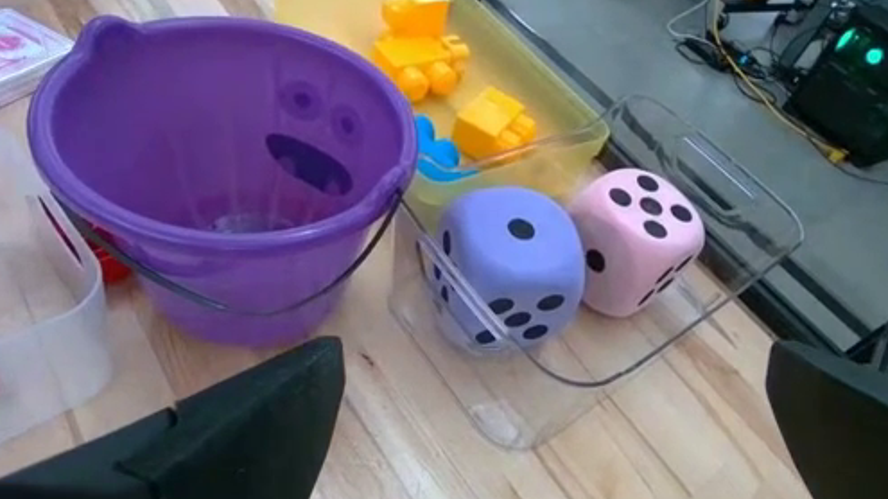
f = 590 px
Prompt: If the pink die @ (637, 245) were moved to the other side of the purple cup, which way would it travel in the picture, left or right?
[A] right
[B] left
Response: B

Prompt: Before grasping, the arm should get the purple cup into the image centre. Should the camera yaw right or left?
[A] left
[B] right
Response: A

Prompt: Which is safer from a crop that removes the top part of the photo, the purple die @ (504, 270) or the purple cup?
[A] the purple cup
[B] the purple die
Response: B

